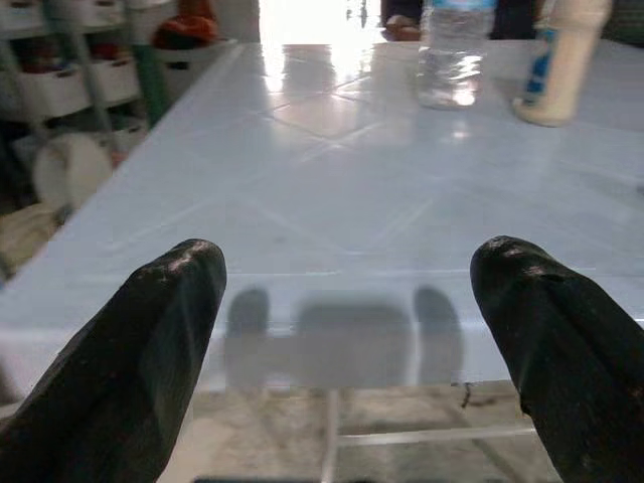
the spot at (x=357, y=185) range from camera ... 281 mm
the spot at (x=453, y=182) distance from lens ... 285 mm
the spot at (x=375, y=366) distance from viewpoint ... 180 mm
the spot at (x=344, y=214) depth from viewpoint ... 248 mm
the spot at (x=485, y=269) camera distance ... 97 mm
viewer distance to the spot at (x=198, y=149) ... 336 mm
